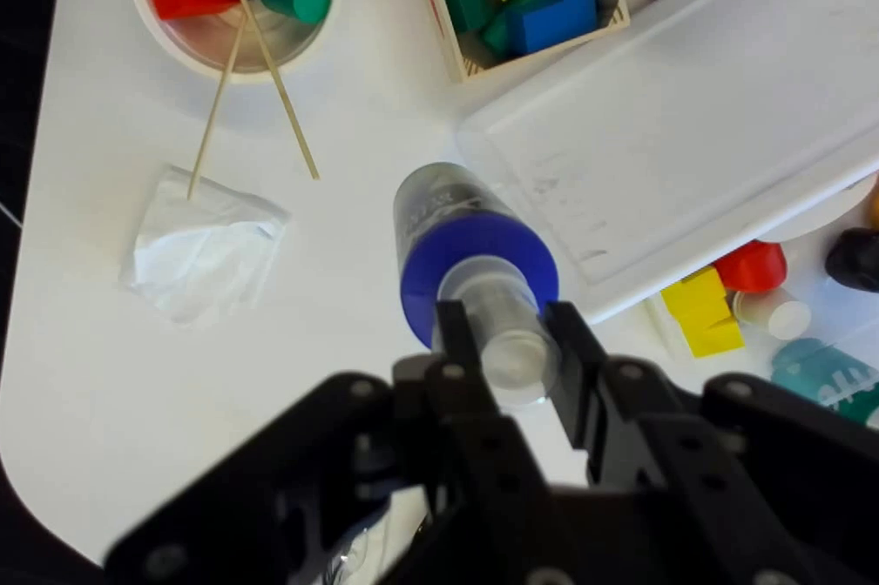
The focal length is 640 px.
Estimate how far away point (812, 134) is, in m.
0.466
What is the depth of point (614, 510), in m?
0.092
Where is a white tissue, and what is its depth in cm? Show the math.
Pixel: (210, 235)
Opposite edges: (175, 321), (228, 188)
Apparent size = sqrt((228 - 175)^2 + (321 - 188)^2) = 143 px
Actual size: about 13.1 cm
Distance = focal length * actual size / apparent size = 640 * 13.1 / 143 = 58.6 cm
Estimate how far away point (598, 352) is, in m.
0.139
